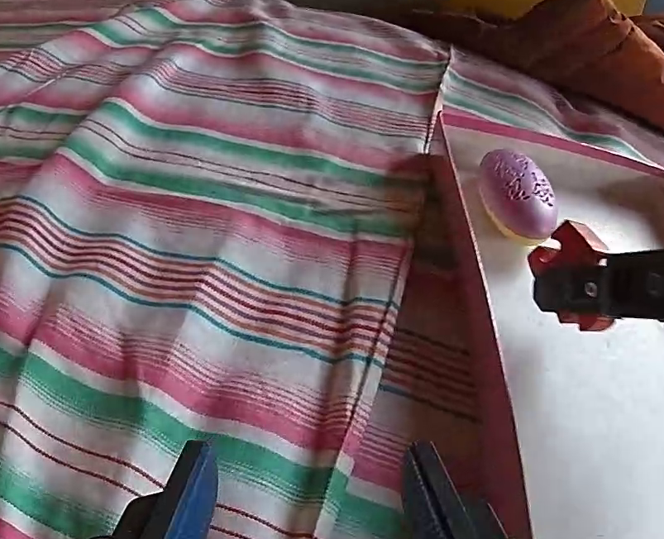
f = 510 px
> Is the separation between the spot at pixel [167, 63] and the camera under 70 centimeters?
yes
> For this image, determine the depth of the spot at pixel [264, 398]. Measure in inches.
~6.9 inches
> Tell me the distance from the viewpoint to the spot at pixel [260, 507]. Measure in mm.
~147 millimeters
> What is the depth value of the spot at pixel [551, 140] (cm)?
~29.4 centimeters
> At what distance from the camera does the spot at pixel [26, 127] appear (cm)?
~29.0 centimeters
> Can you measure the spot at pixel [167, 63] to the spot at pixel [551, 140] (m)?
~0.271 meters
